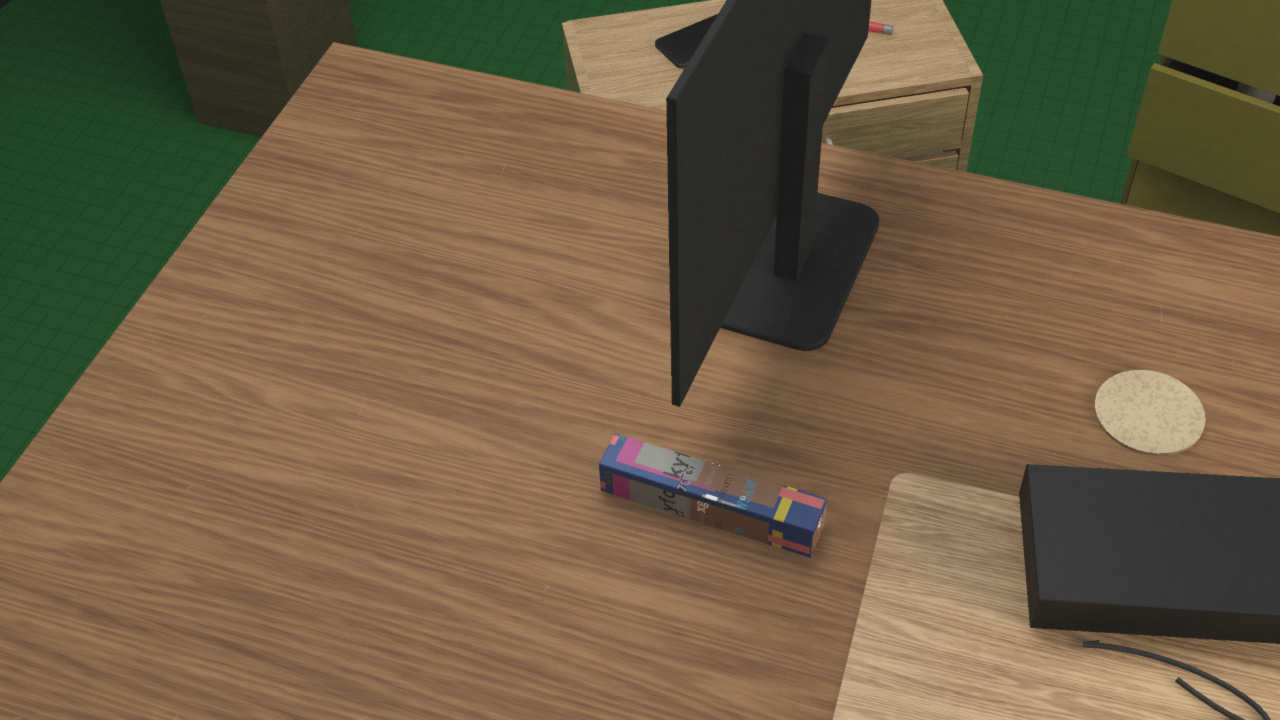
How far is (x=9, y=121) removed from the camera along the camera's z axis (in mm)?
2953

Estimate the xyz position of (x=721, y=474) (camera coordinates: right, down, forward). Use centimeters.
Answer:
(7.4, 10.4, 141.7)

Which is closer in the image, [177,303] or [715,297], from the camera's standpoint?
[715,297]

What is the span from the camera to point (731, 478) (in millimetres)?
1414

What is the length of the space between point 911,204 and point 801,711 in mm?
630

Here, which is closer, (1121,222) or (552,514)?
(552,514)

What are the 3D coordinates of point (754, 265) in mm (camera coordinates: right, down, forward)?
(120, -99, 1634)

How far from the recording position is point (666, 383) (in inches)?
60.83

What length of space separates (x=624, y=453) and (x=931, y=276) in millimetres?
411

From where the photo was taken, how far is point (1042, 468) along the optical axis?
55.37 inches

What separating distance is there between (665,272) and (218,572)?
54.8 centimetres

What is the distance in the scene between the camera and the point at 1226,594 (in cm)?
131.5

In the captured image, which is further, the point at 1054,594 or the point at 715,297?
the point at 715,297

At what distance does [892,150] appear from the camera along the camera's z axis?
2134 mm

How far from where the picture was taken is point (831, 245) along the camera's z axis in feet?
5.42

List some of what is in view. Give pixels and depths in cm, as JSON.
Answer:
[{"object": "coaster", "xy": [1149, 412], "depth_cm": 150.0}, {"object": "box", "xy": [713, 494], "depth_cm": 140.2}]

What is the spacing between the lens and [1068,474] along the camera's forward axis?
4.597 feet

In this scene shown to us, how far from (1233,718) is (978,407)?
37.4cm
